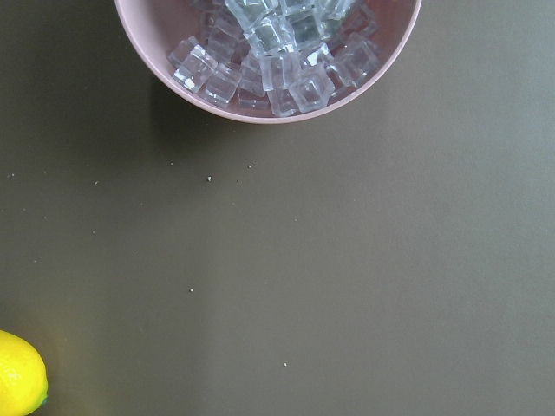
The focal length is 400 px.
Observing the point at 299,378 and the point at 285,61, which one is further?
the point at 299,378

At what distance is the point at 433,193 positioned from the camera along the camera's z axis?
352mm

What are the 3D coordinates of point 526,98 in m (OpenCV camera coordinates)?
(0.218, -0.095, 0.350)

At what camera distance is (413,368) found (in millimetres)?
357

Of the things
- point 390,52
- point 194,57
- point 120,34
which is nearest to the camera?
point 390,52

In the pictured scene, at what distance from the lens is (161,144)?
1.146 feet

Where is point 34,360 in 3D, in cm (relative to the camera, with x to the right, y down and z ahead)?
(-19.9, 12.6, 32.5)

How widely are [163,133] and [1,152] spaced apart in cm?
14.3

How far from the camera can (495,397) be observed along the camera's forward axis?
0.36 m

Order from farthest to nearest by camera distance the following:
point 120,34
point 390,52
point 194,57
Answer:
1. point 120,34
2. point 194,57
3. point 390,52

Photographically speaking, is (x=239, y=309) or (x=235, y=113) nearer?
(x=235, y=113)

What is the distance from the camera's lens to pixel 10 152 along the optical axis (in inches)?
13.72

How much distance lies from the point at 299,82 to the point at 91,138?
196 mm

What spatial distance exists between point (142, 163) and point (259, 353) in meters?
0.20

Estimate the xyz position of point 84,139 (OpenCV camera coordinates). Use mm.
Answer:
(-169, -59, 349)

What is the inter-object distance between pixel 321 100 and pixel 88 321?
275 millimetres

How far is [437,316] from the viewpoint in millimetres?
355

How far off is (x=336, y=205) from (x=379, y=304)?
95 mm

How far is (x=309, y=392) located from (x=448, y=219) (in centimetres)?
19.7

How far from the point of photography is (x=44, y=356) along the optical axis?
35.3cm

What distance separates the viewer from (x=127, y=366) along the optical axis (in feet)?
1.16

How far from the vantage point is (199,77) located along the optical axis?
283 millimetres

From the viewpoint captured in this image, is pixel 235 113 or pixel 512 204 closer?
pixel 235 113
